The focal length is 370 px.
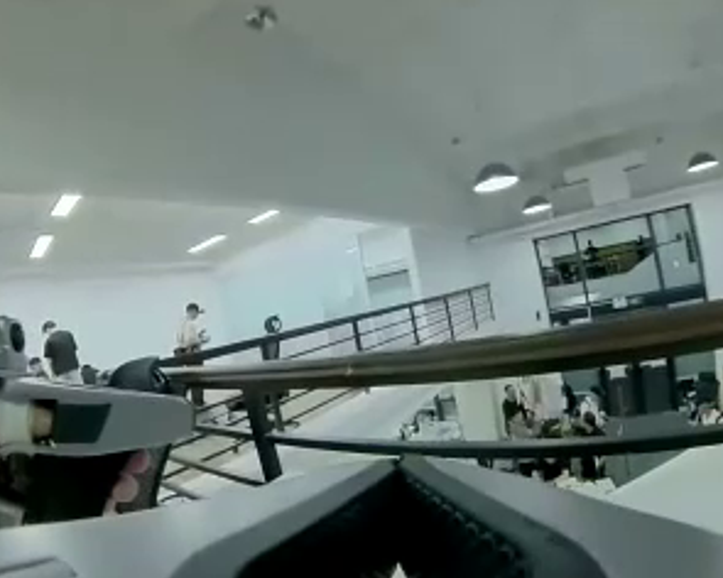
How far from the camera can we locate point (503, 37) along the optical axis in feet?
11.267

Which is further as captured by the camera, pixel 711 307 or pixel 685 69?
pixel 685 69

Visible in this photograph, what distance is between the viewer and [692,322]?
0.475 metres

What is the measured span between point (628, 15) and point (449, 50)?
2.134m

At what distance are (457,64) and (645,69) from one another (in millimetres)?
2814

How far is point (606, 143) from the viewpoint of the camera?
581.5 centimetres

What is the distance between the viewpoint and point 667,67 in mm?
3648

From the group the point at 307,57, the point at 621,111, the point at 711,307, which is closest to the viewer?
the point at 711,307

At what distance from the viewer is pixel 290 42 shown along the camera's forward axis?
3232mm

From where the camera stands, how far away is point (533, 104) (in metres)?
4.719

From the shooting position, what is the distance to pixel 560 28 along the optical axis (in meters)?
3.242

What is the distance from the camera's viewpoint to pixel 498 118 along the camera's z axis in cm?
509.7

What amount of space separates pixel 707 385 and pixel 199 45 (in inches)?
438.46

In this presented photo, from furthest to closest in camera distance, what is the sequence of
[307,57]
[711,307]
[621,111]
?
[621,111], [307,57], [711,307]

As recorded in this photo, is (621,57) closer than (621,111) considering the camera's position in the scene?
Yes

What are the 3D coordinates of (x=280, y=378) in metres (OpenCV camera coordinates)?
(-0.231, 0.253, 1.035)

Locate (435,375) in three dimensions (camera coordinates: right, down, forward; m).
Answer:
(0.153, 0.185, 0.759)

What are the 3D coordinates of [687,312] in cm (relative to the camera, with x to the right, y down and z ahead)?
(54.9, 4.3, 48.7)

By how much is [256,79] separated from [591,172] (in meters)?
6.056

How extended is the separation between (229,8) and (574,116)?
514.6 centimetres

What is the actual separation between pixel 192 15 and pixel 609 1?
13.439 feet

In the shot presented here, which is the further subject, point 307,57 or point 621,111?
point 621,111

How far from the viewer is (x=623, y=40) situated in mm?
3303
